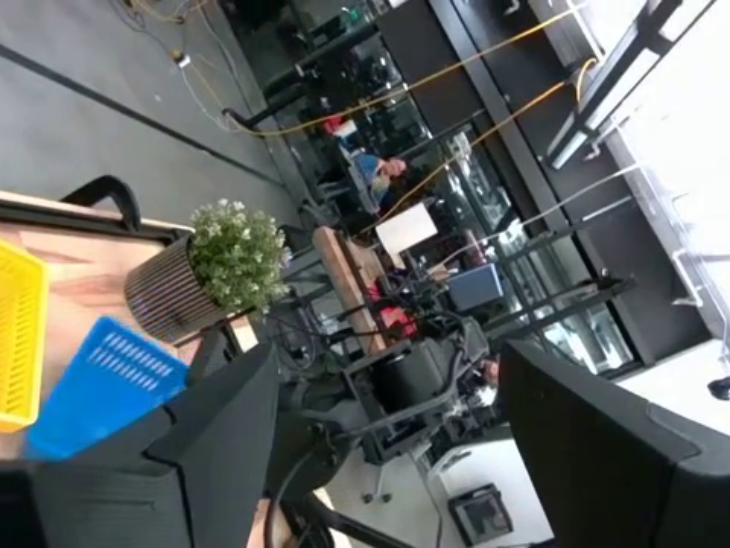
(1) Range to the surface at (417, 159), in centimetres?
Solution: Approx. 455.8 centimetres.
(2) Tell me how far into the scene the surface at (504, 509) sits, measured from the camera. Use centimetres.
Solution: Approx. 434.8 centimetres.
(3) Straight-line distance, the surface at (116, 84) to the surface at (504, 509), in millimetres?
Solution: Approx. 4421 millimetres.
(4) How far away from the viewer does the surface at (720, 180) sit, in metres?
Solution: Approx. 3.594 metres.
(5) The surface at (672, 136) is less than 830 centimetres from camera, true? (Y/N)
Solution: Y.
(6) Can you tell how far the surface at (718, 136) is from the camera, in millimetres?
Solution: Approx. 3366 millimetres.
